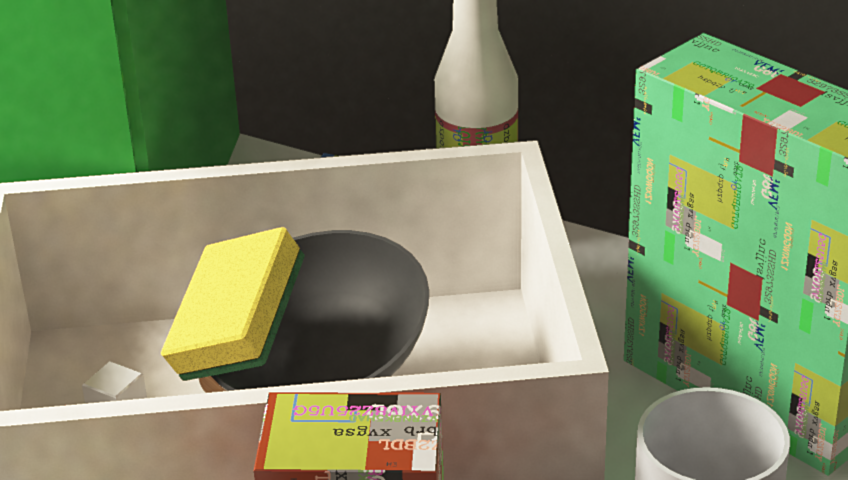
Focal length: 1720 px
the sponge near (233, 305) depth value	106 centimetres.
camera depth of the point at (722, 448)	105 centimetres.
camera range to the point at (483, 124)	122 centimetres.
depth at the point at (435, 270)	124 centimetres.
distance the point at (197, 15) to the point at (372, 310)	30 centimetres.
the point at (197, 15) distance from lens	130 centimetres.
